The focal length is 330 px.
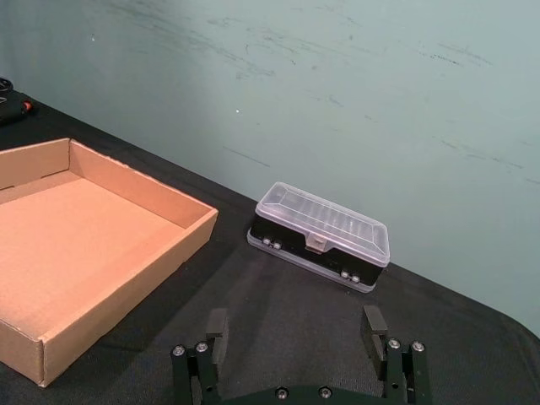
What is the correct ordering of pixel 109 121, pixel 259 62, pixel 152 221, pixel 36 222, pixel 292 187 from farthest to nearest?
pixel 109 121
pixel 259 62
pixel 292 187
pixel 152 221
pixel 36 222

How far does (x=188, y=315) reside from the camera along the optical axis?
0.888 feet

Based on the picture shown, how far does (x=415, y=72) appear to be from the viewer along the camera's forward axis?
1.934 ft

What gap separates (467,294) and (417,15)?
563 mm

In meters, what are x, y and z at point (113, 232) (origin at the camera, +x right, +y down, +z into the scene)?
(-0.154, 0.029, 0.326)

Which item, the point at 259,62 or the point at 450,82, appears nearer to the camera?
the point at 450,82

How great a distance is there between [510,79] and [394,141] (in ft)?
0.67

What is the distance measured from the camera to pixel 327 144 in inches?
27.16

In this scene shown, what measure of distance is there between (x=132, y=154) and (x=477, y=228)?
642 mm

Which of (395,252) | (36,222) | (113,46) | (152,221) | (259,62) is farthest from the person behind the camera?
(113,46)

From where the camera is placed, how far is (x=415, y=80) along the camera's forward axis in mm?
594

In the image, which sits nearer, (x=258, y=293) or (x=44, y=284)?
(x=44, y=284)

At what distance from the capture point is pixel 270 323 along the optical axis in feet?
0.96

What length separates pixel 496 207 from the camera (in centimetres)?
62.2

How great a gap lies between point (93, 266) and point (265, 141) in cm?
51.1

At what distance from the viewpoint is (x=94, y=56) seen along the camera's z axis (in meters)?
0.80

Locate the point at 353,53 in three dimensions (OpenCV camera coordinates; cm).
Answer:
(15.5, -27.8, 61.3)

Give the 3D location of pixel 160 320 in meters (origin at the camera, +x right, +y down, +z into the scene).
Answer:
(-0.085, 0.091, 0.258)

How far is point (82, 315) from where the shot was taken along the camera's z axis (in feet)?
0.64

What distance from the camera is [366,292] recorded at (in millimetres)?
369

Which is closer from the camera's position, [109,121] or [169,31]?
[169,31]

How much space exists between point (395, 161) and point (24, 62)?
0.99 meters

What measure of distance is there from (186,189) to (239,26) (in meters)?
0.41
